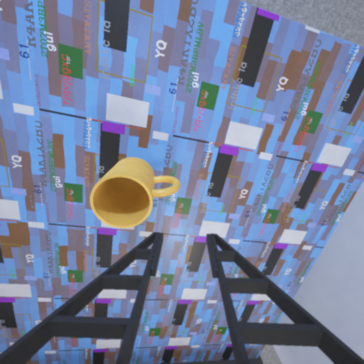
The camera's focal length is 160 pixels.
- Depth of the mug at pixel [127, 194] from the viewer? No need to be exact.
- Approximately 11 inches
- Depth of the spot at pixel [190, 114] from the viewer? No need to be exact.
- Approximately 10 inches
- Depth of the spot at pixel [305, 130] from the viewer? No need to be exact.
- Approximately 11 inches
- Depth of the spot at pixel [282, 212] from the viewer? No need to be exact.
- Approximately 13 inches
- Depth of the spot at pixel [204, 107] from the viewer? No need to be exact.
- Approximately 10 inches
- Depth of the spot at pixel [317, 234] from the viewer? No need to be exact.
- Approximately 14 inches
